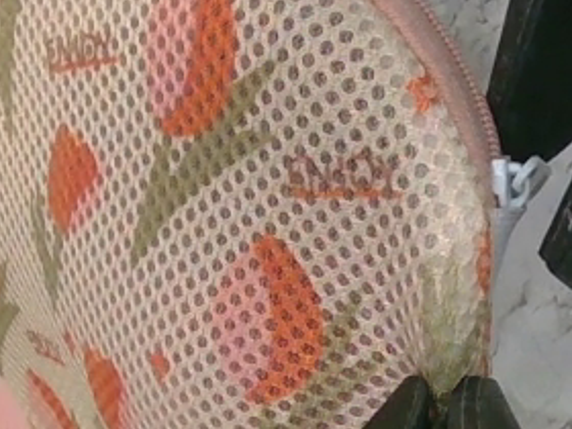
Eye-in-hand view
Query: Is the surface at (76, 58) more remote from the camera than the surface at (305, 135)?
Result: Yes
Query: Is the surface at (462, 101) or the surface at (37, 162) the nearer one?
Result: The surface at (462, 101)
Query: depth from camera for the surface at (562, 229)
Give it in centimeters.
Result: 12.9 centimetres
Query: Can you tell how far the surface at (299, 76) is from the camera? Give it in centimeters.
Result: 14.7 centimetres
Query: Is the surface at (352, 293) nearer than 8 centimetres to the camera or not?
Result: No
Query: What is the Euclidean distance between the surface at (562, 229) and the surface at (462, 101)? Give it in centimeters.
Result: 2.5 centimetres
